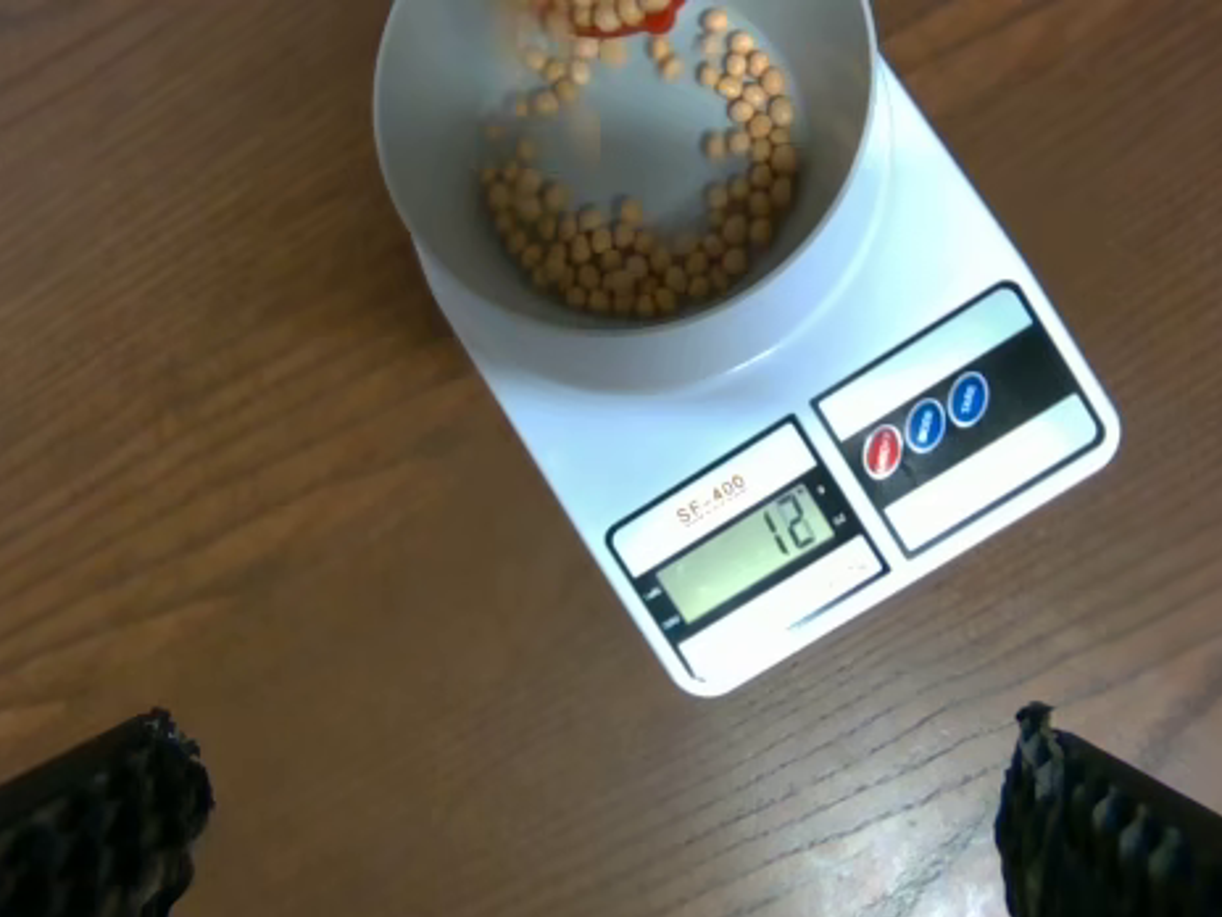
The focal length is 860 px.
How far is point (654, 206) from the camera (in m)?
0.24
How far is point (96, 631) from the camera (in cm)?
30.6
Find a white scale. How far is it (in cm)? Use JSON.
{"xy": [807, 457], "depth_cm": 25.3}
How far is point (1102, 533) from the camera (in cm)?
25.9
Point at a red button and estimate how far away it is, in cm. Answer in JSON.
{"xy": [883, 446], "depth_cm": 25.2}
